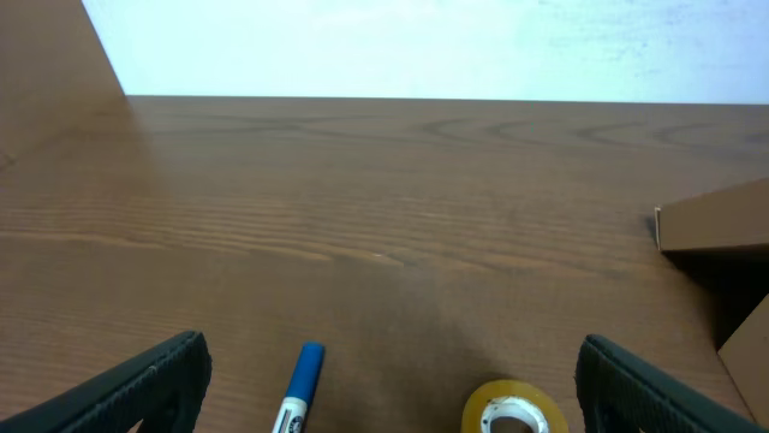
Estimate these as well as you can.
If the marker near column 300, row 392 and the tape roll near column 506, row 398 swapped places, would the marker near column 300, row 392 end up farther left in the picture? no
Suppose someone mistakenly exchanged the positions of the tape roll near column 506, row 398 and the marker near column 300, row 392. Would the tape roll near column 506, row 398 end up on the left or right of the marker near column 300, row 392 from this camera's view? left
